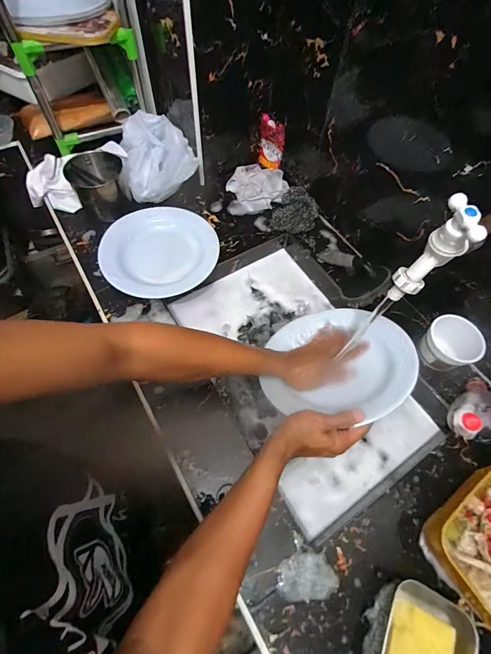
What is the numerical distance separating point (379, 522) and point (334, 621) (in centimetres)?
14.1

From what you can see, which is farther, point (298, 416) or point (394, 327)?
point (394, 327)

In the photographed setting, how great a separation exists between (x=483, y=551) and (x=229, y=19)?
3.217 feet

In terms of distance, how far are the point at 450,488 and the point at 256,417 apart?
342 millimetres

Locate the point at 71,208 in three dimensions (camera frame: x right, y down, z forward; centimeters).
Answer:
(-42.1, -29.3, 77.7)

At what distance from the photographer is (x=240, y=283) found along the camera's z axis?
0.789 metres

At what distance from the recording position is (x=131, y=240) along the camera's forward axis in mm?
734

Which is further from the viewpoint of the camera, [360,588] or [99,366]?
[360,588]

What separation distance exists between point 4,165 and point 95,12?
1.619ft

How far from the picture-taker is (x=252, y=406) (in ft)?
2.156

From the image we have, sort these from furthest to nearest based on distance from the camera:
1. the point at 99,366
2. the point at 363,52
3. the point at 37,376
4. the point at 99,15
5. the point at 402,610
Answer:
the point at 99,15 → the point at 363,52 → the point at 402,610 → the point at 99,366 → the point at 37,376

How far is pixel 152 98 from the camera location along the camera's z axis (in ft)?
2.730

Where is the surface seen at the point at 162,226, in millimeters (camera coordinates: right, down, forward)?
(-193, -240, 751)

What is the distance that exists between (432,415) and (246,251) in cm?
53.2

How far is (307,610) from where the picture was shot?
46.6cm

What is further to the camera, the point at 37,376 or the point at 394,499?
the point at 394,499

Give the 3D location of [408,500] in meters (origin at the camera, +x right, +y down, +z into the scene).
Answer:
(0.262, 0.275, 0.531)

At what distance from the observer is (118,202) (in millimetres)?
815

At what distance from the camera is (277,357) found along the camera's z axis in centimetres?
51.6

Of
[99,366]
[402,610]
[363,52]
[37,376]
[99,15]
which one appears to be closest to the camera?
[37,376]

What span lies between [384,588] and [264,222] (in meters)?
0.729

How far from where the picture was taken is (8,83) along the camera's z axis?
0.791 metres

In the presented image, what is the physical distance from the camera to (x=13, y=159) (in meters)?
0.913
